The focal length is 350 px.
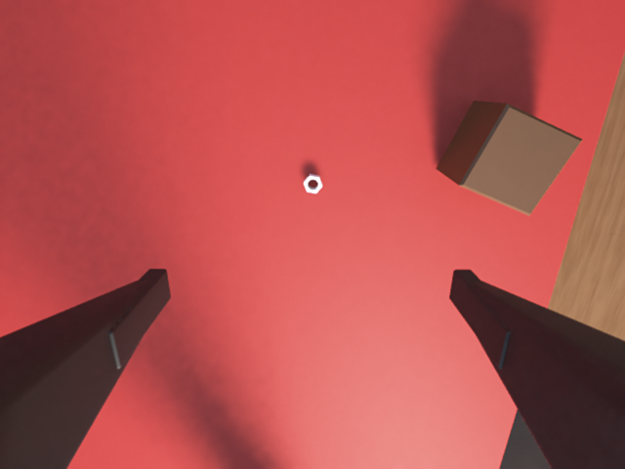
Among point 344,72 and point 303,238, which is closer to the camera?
point 344,72

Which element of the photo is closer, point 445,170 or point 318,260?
point 445,170

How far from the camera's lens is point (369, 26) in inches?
6.94

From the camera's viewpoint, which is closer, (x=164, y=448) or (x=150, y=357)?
(x=150, y=357)

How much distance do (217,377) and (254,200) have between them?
0.147m

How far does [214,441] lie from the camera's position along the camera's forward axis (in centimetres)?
29.6

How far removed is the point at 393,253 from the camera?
224 millimetres

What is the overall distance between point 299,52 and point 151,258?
156 millimetres

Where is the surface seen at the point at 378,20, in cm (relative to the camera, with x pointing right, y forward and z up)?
(3.3, 17.5, 10.7)

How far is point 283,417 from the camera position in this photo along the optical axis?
0.283 meters

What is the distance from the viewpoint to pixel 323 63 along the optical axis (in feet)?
0.602

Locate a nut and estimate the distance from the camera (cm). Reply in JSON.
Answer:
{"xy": [312, 189], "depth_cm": 20.6}

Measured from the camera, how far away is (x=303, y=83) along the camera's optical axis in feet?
0.614

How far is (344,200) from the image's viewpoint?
0.212 meters

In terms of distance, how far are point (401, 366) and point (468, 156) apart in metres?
0.163

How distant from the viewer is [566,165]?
7.87 inches

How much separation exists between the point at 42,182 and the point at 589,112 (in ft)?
1.036

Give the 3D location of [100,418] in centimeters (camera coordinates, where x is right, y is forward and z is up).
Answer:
(-17.6, 29.0, -15.2)

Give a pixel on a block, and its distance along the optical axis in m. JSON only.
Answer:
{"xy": [507, 154], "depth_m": 0.160}
